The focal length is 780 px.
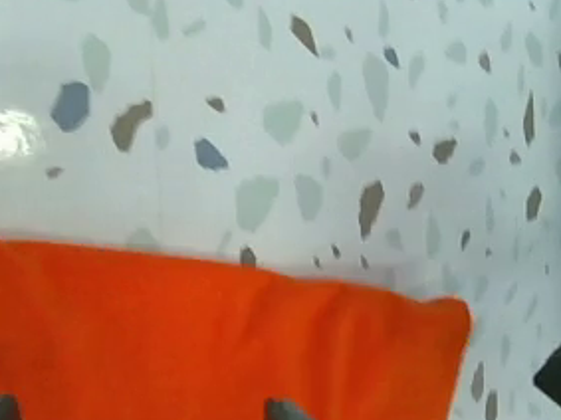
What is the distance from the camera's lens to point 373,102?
333mm

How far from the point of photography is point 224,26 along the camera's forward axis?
272 millimetres

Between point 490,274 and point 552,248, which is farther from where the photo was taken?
point 552,248

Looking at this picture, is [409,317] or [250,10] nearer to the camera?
[250,10]

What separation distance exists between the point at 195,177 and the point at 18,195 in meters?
0.067

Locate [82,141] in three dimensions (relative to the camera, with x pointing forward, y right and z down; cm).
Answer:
(23.3, -6.1, -2.1)

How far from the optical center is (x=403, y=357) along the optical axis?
0.308 meters

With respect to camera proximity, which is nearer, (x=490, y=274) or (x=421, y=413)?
(x=421, y=413)

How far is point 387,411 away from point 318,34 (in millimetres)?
151

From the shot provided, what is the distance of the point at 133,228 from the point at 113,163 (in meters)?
0.022

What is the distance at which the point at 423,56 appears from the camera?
355 millimetres

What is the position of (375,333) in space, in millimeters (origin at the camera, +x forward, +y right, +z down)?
(306, 36, 49)

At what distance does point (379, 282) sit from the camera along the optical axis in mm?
343

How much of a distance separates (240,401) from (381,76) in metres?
0.150

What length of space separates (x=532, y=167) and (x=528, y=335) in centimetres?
9.3

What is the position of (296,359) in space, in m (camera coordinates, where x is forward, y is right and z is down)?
(0.285, 0.005, 0.055)

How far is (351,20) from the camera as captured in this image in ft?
1.050

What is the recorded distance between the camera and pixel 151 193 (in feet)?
0.828

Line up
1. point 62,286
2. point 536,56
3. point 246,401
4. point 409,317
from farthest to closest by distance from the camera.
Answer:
point 536,56 → point 409,317 → point 246,401 → point 62,286

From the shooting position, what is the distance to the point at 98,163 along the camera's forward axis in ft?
0.778

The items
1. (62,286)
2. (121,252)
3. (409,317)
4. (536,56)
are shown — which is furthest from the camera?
(536,56)

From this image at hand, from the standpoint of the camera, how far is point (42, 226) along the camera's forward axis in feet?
0.734

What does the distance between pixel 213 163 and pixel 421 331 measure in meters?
0.112
